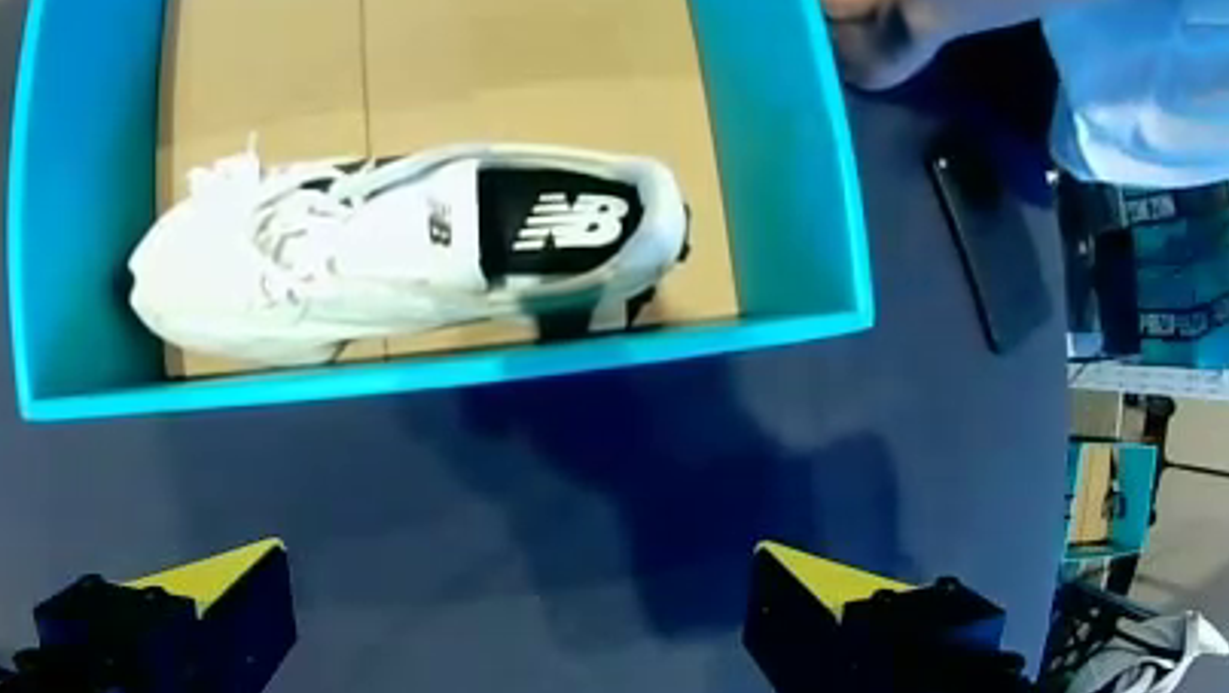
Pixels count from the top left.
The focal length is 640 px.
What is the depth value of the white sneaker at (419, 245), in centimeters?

Somewhere near 25.8 cm.

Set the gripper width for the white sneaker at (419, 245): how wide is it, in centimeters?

It's about 8.0 cm across.

